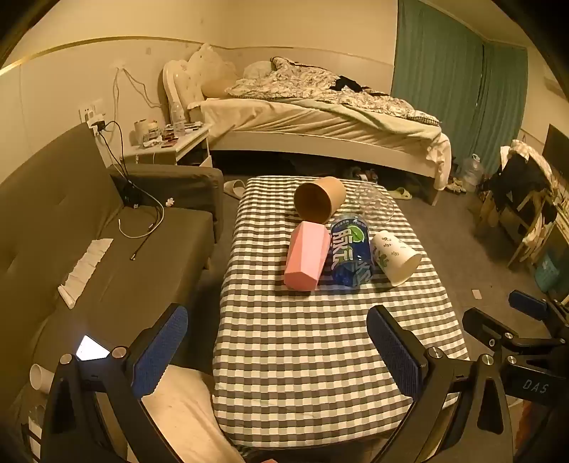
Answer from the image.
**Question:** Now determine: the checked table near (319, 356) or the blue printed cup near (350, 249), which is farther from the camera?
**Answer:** the blue printed cup

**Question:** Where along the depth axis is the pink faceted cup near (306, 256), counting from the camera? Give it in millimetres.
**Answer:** 307 millimetres

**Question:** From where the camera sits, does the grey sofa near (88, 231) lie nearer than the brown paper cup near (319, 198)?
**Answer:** no

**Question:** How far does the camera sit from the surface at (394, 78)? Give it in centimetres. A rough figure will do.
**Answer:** 191 centimetres

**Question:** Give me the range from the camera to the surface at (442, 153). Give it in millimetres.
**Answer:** 1157 millimetres

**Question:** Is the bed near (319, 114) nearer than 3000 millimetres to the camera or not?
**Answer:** yes

